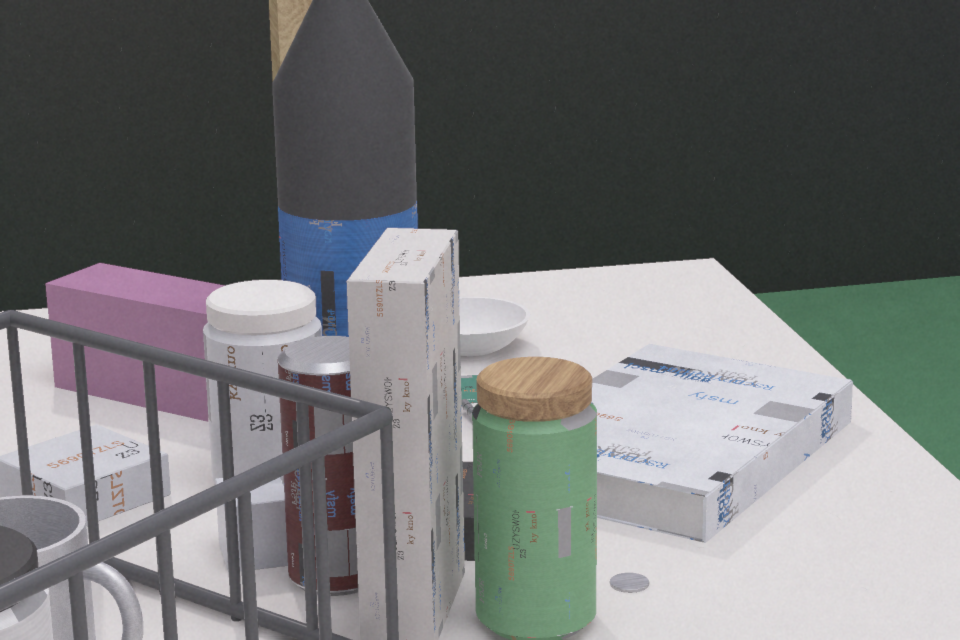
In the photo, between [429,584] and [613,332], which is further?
[613,332]

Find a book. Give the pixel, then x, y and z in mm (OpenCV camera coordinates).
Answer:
[704, 436], at (137, 71, 1229)

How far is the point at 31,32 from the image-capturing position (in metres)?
3.593

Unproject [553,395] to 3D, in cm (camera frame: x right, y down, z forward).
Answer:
(3.6, 3.7, 99.6)

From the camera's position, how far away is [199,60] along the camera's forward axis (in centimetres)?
367.6

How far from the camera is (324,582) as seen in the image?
3.107ft

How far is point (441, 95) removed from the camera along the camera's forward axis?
149.62 inches

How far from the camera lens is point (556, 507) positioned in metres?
1.011

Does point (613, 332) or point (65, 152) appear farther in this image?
point (65, 152)

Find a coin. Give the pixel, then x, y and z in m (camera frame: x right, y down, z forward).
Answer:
(629, 582), at (0.082, 0.143, 1.101)

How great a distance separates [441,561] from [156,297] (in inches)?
15.58

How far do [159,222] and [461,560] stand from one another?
2.728m

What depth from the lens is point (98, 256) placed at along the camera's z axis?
3745mm

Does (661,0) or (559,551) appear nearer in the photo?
(559,551)

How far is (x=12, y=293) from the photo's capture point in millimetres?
3729

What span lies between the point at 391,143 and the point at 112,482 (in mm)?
265

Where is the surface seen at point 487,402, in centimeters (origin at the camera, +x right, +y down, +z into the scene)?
(0.4, 4.1, 100.8)

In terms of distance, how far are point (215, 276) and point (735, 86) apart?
3.516 feet

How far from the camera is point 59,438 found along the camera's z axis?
4.091 ft
